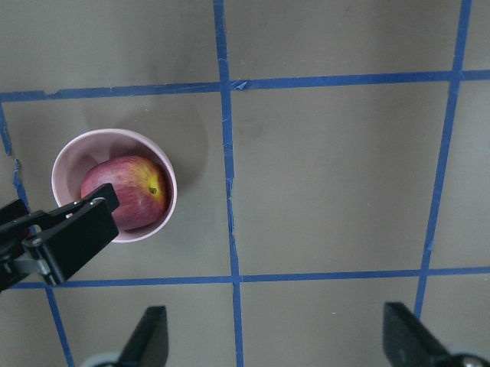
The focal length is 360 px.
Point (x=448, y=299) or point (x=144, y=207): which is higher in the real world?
Point (x=144, y=207)
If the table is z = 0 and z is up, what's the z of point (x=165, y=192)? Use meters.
Around 0.032 m
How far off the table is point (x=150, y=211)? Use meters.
Around 0.054 m
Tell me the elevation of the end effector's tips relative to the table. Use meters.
Around 0.247 m
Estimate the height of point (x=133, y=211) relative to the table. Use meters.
Around 0.063 m
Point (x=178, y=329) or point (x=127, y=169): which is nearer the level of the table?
Point (x=178, y=329)
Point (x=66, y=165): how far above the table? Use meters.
Around 0.046 m
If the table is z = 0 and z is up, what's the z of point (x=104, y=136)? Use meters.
Around 0.024 m
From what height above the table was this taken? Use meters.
Around 0.376 m
